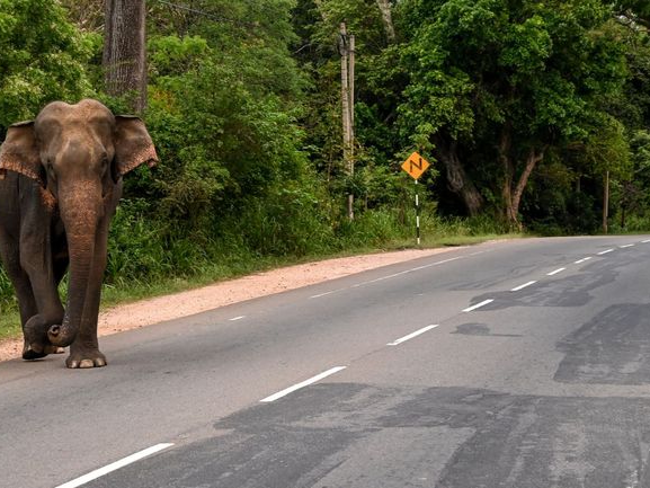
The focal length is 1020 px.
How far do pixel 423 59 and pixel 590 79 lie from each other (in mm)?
8395

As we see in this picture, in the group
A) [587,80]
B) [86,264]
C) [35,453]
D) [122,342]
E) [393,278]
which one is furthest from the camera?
[587,80]

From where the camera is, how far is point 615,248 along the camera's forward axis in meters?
31.7

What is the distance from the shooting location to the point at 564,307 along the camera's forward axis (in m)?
17.1

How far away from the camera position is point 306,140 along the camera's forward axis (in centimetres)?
3841

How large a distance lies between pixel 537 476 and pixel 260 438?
84.5 inches

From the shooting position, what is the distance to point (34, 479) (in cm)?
660

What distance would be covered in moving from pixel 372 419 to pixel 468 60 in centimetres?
3844

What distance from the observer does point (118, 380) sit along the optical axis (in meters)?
10.4

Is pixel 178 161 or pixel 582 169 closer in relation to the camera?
pixel 178 161

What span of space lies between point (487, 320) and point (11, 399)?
7979 millimetres

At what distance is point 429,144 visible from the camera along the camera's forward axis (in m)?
42.9

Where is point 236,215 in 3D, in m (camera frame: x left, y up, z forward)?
(2.38, 0.75, 27.35)

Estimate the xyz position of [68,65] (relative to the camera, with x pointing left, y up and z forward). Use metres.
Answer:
(4.87, 3.37, 19.38)

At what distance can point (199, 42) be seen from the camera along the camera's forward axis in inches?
1346

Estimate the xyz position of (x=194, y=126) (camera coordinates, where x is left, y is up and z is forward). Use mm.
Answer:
(3216, 2883, 25137)

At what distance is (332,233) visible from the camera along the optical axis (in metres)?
32.5

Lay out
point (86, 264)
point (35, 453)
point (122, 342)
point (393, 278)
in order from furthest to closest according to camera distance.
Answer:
1. point (393, 278)
2. point (122, 342)
3. point (86, 264)
4. point (35, 453)

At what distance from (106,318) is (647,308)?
8.94 m

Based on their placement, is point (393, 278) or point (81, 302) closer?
point (81, 302)

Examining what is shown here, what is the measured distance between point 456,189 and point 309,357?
3690 cm

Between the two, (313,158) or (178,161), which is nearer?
(178,161)

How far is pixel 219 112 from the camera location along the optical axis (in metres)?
25.9
